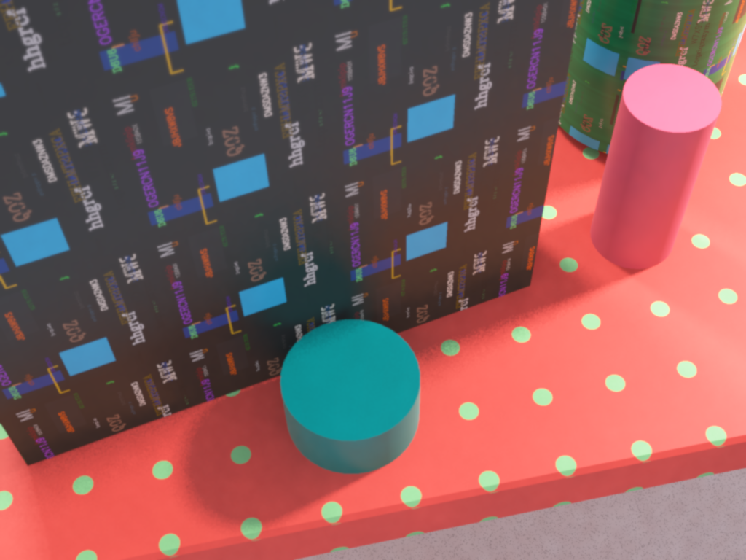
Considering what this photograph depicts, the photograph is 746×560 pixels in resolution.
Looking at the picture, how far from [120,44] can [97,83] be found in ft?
0.044

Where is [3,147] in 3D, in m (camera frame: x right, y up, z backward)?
(-0.098, 0.035, -0.278)

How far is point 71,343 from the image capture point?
0.352 m

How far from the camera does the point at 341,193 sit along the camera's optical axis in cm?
34.7

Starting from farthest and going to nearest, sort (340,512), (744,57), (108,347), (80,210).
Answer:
(744,57), (340,512), (108,347), (80,210)

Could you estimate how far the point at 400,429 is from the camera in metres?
0.381

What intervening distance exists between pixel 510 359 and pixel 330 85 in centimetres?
16.1

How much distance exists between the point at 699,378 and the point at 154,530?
0.218m

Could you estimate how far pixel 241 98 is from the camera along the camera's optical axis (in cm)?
29.7

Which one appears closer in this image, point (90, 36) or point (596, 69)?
point (90, 36)

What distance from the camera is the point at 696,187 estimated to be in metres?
0.474

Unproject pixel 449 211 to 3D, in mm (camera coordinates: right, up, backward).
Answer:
(28, 25, -379)

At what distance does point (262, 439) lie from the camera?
1.324 ft

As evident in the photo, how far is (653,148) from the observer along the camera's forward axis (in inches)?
15.35

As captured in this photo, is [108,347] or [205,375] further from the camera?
[205,375]

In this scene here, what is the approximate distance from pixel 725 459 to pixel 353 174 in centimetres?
19.2

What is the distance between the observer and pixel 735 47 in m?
0.446
